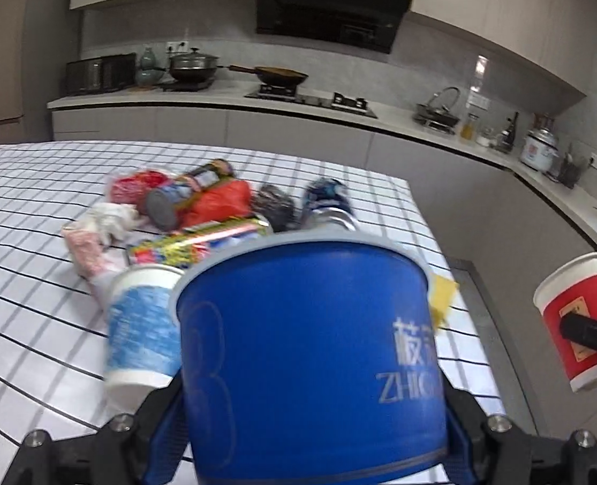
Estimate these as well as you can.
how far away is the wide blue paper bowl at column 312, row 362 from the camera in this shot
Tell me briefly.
Its depth is about 6.3 cm.
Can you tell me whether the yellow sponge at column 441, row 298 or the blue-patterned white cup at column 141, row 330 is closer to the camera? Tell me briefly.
The blue-patterned white cup is in front.
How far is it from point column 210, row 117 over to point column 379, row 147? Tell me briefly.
roughly 89.5 cm
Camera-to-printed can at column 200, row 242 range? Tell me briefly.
It's 26.3 cm away.
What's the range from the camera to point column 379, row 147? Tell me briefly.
I'd estimate 162.1 cm.
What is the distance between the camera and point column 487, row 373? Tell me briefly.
24.1 cm, roughly.
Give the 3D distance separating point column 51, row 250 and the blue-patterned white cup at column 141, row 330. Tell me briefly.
~23.2 cm
